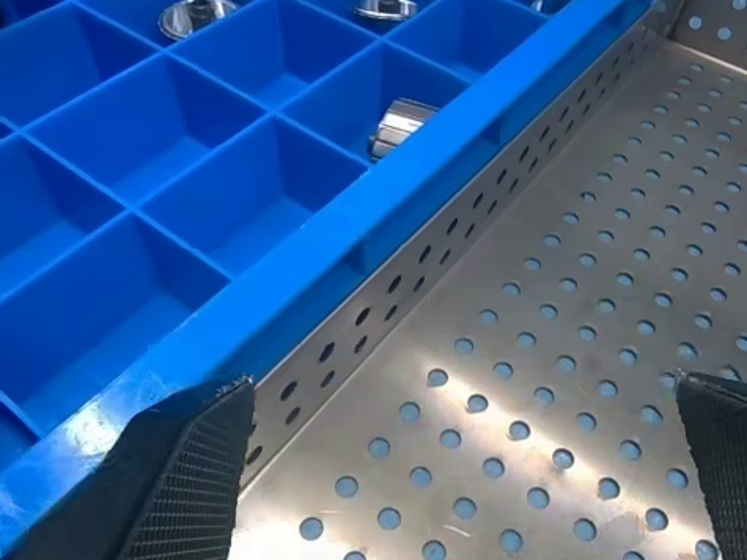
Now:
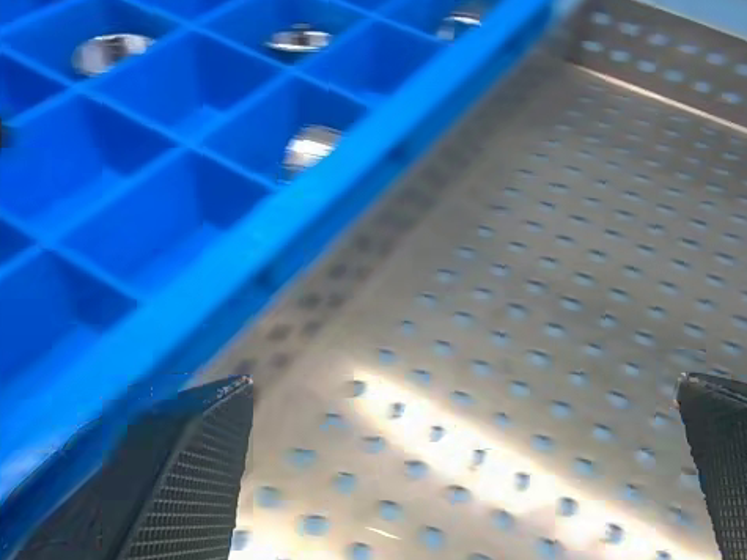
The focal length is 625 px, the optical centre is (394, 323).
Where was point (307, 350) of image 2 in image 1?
[387, 333]
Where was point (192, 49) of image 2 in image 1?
[278, 14]
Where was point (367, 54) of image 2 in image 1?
[458, 24]
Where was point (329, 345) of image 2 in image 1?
[409, 330]
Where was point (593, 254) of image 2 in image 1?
[689, 247]
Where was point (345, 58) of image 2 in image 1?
[437, 28]
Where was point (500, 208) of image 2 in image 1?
[591, 194]
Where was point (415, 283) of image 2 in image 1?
[500, 270]
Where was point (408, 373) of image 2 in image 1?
[490, 364]
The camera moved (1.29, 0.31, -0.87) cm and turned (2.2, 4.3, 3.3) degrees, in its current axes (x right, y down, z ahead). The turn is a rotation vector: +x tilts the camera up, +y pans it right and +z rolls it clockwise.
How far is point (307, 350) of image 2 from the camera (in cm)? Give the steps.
Same point in image 1: (387, 333)
Lens distortion: small
Without the rotation = (387, 333) rotated by (-2.2, -4.3, -3.3) degrees = (341, 359)
Disparity in x = 341 − 307 = 34 px
Pixels from centre = 341 − 394 = -53 px
Depth = (focal length × move right − pixels from centre × move ahead) / disparity = (625 × 1.29 − (-53) × (-0.87)) / 34 = (806.25 − 46.11) / 34 = 760.14 / 34 = 22.4 cm
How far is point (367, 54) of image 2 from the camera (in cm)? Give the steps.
Same point in image 1: (458, 24)
Lens distortion: small
Without the rotation = (458, 24) rotated by (-2.2, -4.3, -3.3) degrees = (394, 52)
Disparity in x = 394 − 367 = 27 px
Pixels from centre = 394 − 394 = 0 px
Depth = (focal length × move right − pixels from centre × move ahead) / disparity = (625 × 1.29 − 0 × (-0.87)) / 27 = (806.25 − 0) / 27 = 806.25 / 27 = 29.9 cm
